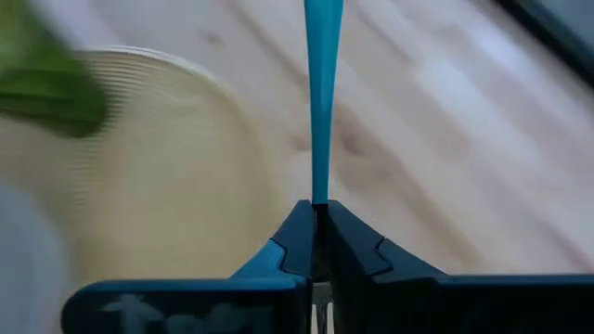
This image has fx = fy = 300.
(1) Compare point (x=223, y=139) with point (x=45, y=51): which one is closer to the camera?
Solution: point (x=45, y=51)
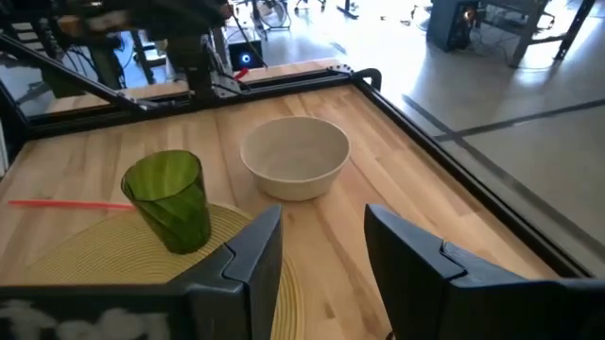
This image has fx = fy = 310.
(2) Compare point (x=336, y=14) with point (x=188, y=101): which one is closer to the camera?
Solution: point (x=188, y=101)
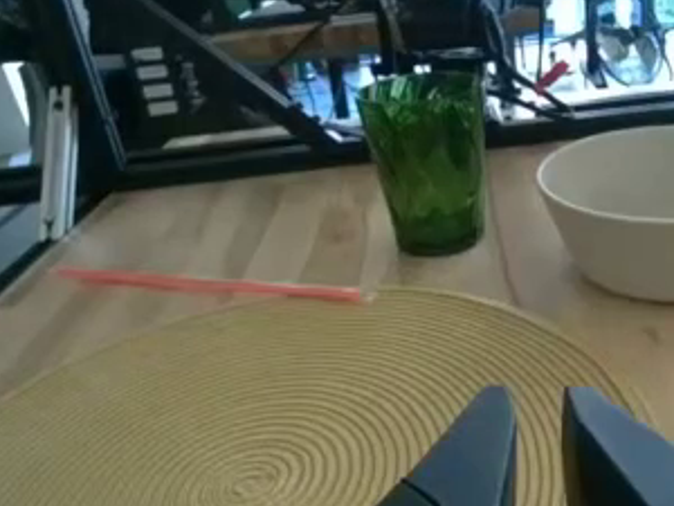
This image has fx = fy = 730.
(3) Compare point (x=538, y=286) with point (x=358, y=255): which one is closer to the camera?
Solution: point (x=538, y=286)
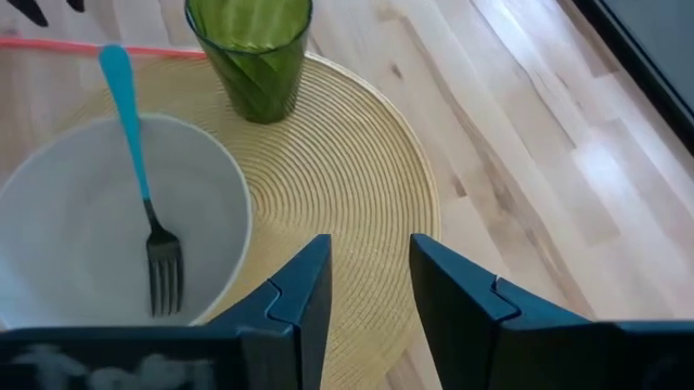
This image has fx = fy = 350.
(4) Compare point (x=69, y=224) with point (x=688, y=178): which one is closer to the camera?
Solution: point (x=69, y=224)
